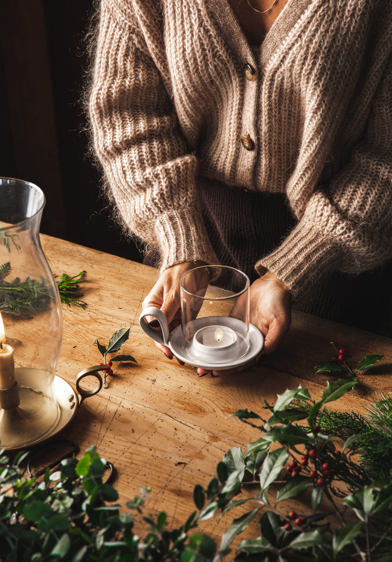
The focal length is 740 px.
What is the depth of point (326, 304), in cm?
110.4
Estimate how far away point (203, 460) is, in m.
0.75
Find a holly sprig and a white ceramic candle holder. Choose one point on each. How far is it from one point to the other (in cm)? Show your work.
Holly sprig: pixel (114, 349), depth ≈ 85.8 cm
White ceramic candle holder: pixel (210, 319), depth ≈ 88.4 cm
Offset across the image ≈ 11.6 cm
Depth offset = 88.4 - 85.8 = 2.6 cm
Distance = √(offset across the image² + depth offset²) = √(11.6² + 2.6²) = 11.9 cm
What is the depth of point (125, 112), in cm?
99.8
